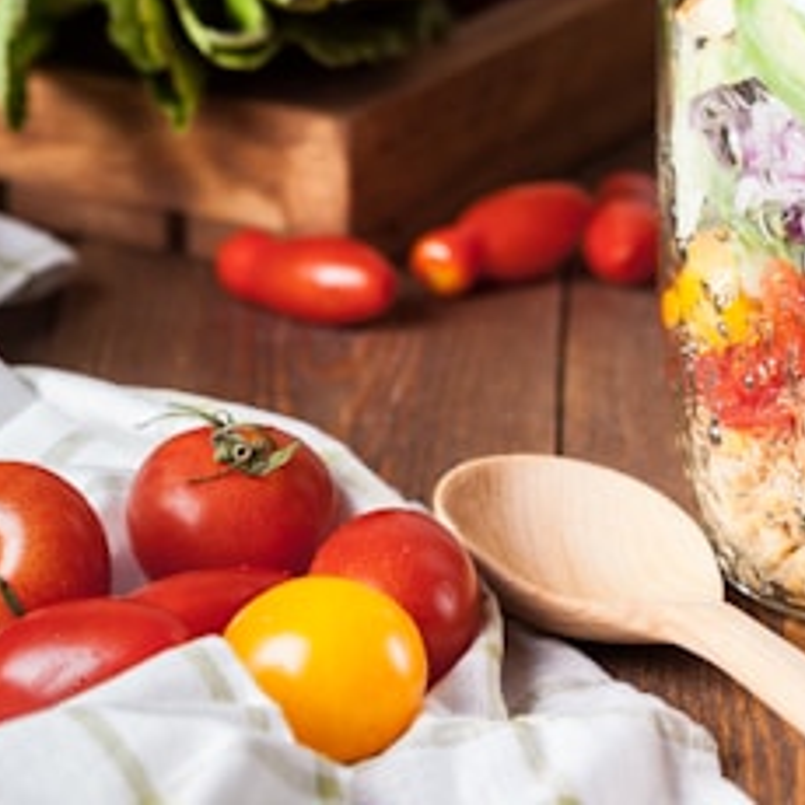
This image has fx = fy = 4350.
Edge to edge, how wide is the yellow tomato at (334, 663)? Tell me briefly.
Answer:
Close to 1.3 inches.
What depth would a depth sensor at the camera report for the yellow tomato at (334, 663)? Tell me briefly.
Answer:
29.1 inches, roughly.
